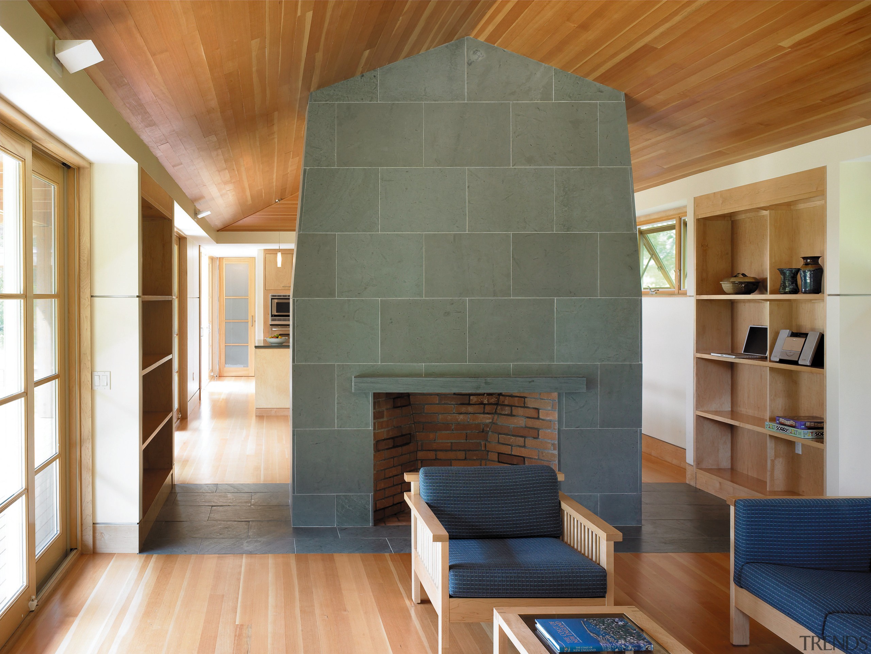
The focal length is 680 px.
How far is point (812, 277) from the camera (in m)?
4.449
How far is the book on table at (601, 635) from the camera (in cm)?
213.3
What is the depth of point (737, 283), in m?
5.188
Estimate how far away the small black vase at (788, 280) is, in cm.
469.1
